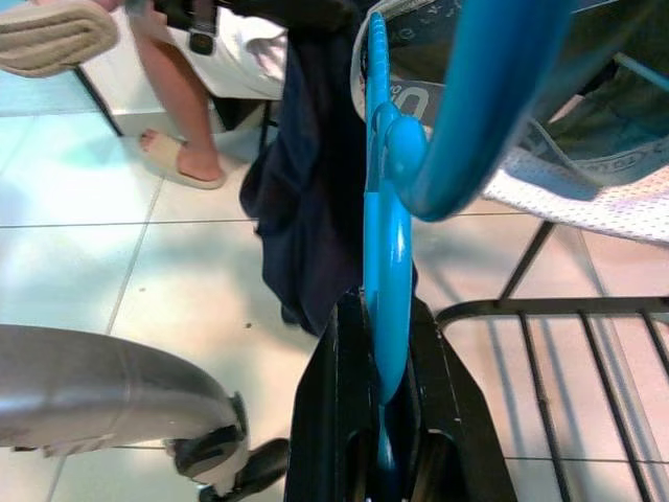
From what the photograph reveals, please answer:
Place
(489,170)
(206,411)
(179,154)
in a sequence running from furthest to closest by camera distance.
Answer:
(179,154) → (206,411) → (489,170)

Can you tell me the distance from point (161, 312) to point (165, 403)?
573 mm

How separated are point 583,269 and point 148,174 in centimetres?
108.6

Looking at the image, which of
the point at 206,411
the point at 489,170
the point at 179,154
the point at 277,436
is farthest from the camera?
the point at 179,154

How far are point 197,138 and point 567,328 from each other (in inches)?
34.86

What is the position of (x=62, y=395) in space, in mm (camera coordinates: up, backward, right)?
(-114, -315, -204)

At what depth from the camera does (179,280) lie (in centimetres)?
95.3

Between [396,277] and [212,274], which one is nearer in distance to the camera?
[396,277]

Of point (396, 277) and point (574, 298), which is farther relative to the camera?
point (574, 298)

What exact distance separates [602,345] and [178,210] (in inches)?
38.24

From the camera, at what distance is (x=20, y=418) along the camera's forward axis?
0.296m

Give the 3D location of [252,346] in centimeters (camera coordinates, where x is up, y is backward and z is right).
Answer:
(-20.7, -84.9, -16.5)

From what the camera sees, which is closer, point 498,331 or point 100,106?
point 498,331

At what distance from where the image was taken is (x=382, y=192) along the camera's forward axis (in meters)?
0.073

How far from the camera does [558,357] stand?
0.745 metres

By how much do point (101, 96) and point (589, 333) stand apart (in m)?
1.350

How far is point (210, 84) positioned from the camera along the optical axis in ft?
2.830

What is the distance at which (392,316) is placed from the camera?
7.1 centimetres

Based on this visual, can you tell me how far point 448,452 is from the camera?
63 mm

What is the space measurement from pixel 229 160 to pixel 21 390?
93.7 cm

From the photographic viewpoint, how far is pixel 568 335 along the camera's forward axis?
0.764m

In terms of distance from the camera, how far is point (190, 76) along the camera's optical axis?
90.2 centimetres

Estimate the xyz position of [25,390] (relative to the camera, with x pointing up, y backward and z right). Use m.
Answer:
(-0.104, -0.298, -0.219)
